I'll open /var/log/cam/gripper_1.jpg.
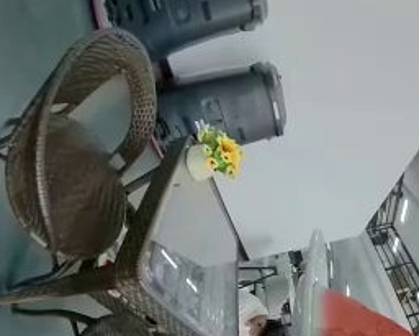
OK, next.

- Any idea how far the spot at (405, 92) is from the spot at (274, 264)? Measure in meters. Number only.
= 2.58
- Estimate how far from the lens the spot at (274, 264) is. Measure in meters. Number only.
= 2.88
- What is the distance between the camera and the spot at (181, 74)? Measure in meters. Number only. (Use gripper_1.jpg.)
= 2.44
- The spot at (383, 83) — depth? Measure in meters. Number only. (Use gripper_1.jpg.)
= 2.11
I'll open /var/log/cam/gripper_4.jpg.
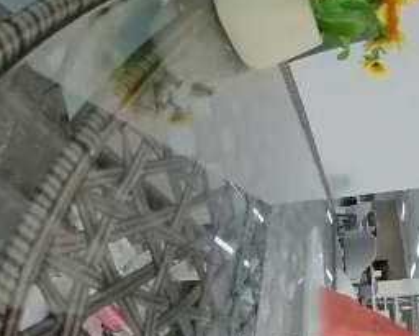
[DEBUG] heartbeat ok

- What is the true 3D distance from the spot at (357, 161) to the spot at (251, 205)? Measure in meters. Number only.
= 2.79
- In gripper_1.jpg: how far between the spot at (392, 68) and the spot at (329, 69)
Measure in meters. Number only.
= 0.66
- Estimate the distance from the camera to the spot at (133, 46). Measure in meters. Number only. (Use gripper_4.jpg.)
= 0.14
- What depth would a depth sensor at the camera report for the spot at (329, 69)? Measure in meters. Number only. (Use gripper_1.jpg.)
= 2.18
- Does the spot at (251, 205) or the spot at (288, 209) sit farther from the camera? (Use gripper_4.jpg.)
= spot at (288, 209)
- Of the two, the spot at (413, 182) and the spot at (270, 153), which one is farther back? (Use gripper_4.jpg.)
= spot at (413, 182)
